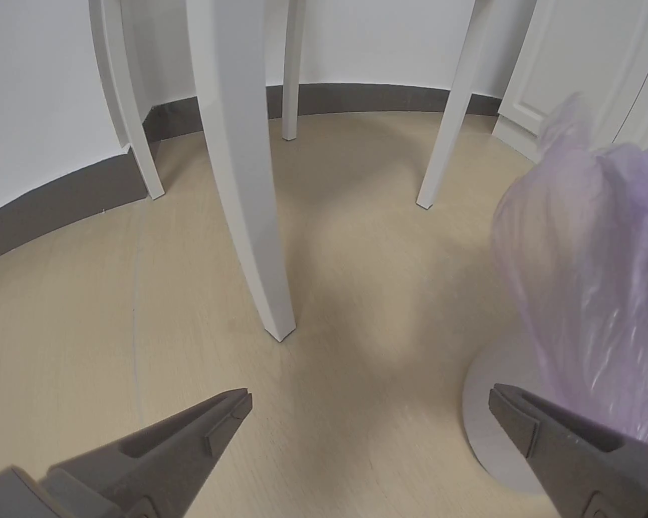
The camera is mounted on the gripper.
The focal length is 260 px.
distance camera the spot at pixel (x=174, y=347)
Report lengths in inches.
around 10.3 in
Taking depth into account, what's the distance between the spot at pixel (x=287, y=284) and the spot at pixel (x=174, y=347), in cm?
around 16.3 cm
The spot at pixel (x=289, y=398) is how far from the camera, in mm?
around 233 mm
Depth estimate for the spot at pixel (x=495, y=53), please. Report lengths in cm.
around 72.9 cm
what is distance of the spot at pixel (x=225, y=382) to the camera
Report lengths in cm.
around 24.0 cm
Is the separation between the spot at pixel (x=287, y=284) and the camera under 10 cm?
nope
